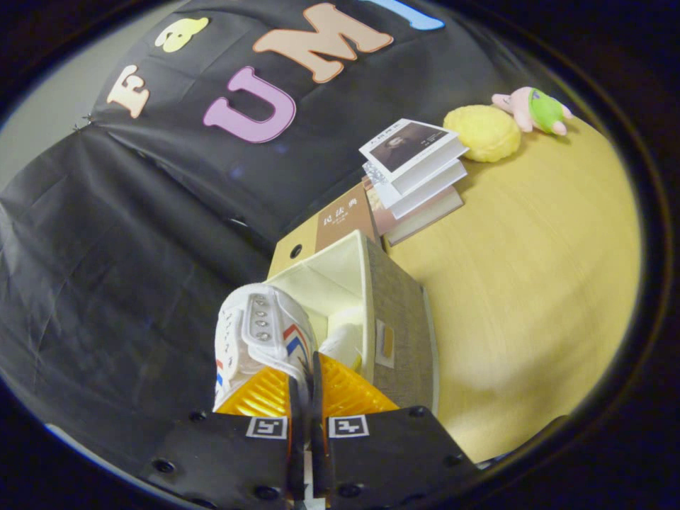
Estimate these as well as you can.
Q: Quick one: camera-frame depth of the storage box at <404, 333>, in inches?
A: 8.7
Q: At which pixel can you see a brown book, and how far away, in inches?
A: <344, 223>, 22.5 inches
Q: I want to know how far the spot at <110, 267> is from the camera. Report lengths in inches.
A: 19.6
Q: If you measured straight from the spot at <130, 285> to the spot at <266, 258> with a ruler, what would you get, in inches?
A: 24.6
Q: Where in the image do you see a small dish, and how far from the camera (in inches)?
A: small dish not found
